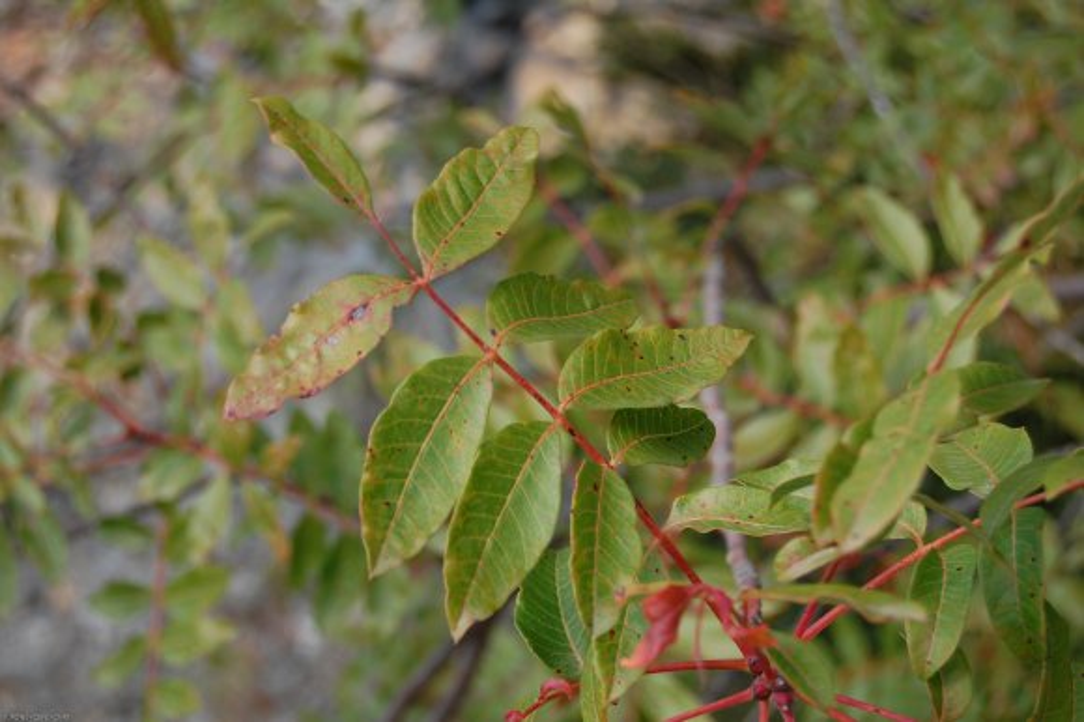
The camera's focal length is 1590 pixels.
(1) Depth comparison between the surface at (873, 507) and the red stem at (922, 554): which is farther?
Solution: red stem at (922, 554)
(2) Depth comparison between the elongated oval leaflet at (421, 457) and the thin branch at (724, 440): which is farther?
Solution: thin branch
(3) Depth comparison between the surface at (313, 436) and the reddish-brown stem segment at (699, 666): which is farther?
Solution: surface at (313, 436)
